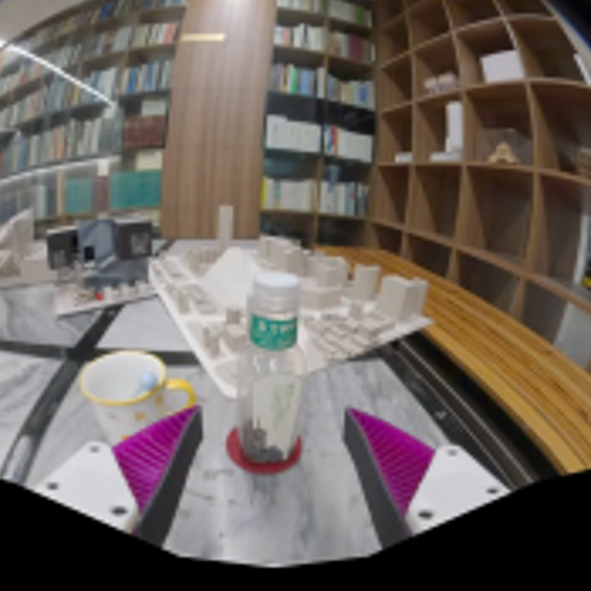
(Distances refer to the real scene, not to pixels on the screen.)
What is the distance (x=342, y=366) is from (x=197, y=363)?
250 mm

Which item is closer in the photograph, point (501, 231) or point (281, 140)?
point (501, 231)

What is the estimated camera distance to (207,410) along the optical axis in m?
0.366

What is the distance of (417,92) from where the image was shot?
5.217 feet

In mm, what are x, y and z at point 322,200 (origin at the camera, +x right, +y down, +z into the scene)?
(228, -773, 2330)

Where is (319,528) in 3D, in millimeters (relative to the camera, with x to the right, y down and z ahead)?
(28, 225, 218)

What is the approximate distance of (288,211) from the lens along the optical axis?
229.2cm

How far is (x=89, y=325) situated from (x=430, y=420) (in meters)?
0.673

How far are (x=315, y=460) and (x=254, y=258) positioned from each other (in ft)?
3.135

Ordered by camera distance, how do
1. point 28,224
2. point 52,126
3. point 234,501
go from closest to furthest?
point 234,501 < point 28,224 < point 52,126

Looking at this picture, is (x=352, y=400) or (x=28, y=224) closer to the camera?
(x=352, y=400)

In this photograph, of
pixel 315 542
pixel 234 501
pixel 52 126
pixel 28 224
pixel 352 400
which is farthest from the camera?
pixel 52 126

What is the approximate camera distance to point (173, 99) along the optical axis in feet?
5.717

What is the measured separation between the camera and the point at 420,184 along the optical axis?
73.50 inches

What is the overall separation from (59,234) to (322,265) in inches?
28.25

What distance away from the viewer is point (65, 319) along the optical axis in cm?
53.2

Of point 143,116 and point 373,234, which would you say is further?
point 373,234

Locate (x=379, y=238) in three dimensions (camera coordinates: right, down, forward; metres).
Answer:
(0.756, -0.510, 2.527)

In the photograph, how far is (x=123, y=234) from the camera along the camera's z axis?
0.602 m

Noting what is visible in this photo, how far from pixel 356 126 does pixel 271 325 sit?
296.7 cm

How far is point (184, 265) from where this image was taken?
985 mm

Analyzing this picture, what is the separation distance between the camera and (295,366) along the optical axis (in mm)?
256

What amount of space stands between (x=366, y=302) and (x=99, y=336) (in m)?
0.674
